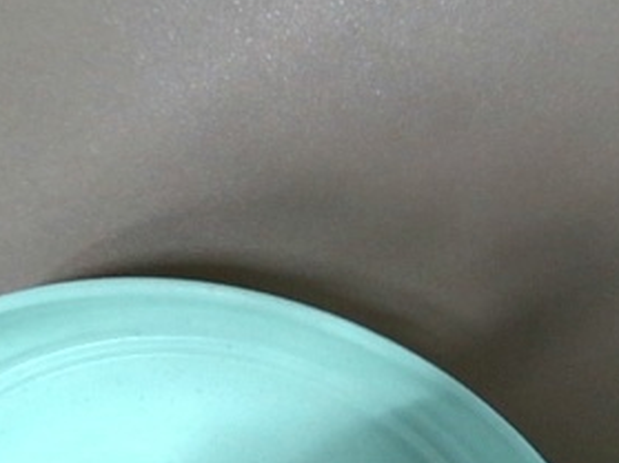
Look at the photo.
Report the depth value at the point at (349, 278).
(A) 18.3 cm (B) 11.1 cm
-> (A)
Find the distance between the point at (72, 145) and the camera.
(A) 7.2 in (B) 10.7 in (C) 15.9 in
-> (A)
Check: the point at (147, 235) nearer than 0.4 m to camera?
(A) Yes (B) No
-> (A)
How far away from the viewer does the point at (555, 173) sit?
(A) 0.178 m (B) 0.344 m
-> (A)
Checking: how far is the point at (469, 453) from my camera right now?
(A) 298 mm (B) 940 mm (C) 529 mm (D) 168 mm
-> (D)
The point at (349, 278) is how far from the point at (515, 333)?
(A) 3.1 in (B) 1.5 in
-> (B)
